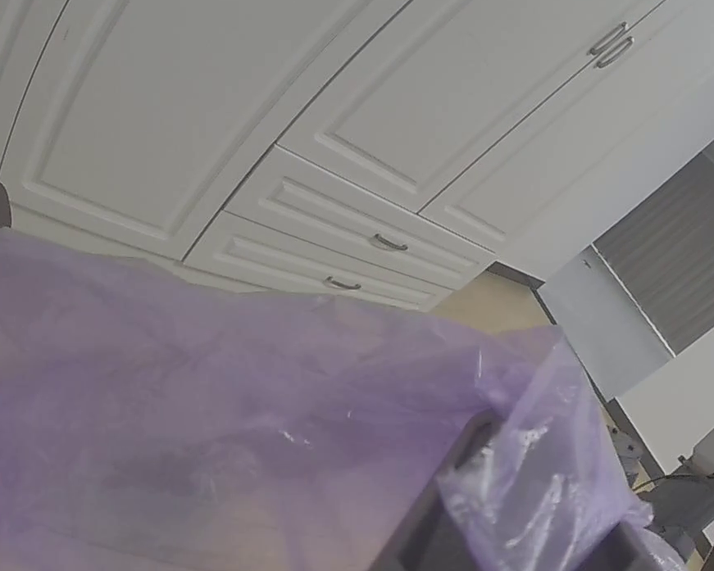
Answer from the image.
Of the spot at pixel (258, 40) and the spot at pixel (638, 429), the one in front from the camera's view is the spot at pixel (258, 40).
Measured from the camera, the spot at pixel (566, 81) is 30.0 in away.
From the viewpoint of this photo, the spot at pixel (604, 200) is 85.9 in away.
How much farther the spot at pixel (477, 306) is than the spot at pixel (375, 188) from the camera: 43.9 in.
